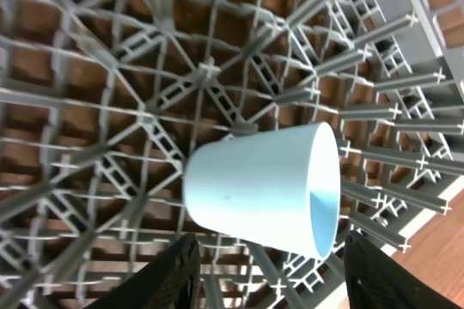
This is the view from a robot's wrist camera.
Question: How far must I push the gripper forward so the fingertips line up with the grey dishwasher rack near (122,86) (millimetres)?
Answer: Roughly 169 millimetres.

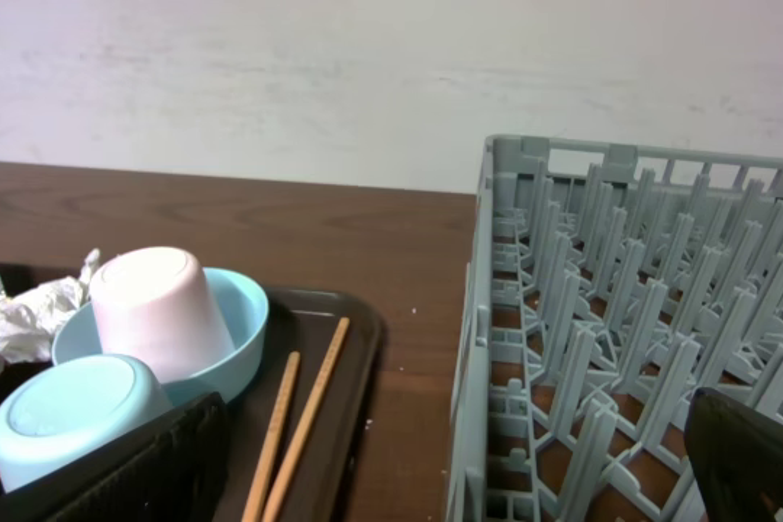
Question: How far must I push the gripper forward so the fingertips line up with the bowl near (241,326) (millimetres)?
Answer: Roughly 210 millimetres.

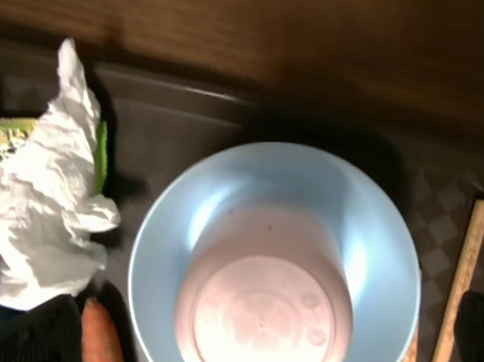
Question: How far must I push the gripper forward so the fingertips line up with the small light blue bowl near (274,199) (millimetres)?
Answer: Roughly 66 millimetres.

